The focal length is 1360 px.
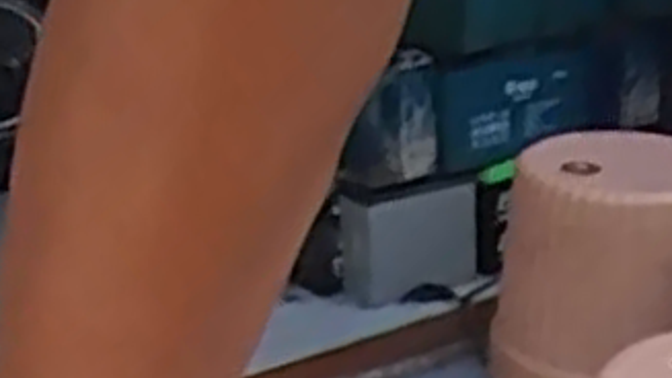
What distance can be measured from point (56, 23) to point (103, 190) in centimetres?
4.8

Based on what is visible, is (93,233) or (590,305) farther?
(590,305)

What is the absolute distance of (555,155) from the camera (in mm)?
1580

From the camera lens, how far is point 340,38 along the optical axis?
337mm

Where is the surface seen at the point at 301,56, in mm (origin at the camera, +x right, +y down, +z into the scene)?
(-8, -32, 330)

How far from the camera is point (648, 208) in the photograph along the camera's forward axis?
149.2 cm

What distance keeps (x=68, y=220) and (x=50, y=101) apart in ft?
0.102

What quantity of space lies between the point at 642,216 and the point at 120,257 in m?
1.241

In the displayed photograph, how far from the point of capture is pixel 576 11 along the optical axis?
1.928m

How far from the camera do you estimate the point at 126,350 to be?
317mm

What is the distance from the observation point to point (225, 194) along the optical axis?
0.327 metres

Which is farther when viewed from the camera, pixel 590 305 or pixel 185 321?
pixel 590 305

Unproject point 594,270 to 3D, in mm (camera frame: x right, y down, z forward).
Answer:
(283, 89, 1477)

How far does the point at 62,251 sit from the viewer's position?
1.026 ft

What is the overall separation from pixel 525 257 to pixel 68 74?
49.50 inches

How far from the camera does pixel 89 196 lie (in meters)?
0.311

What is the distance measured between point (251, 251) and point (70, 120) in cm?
5.5

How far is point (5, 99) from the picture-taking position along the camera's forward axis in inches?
96.40

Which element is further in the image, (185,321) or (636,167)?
(636,167)

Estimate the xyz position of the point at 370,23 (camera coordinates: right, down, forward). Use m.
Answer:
(0.009, -0.041, 0.343)
